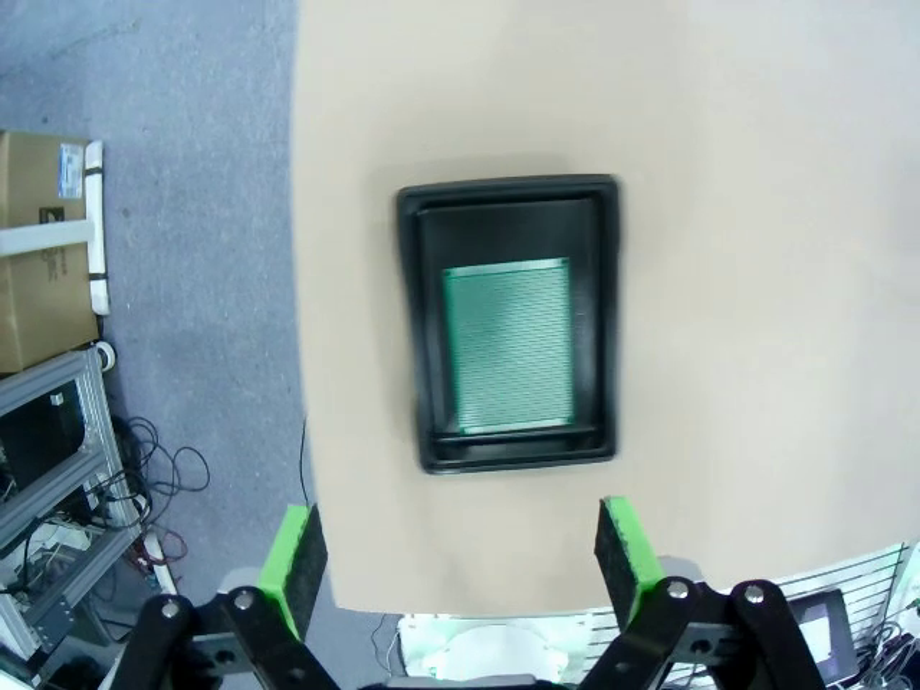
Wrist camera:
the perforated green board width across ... 8.3 cm
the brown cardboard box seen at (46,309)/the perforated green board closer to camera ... the perforated green board
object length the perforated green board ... 11.7 cm
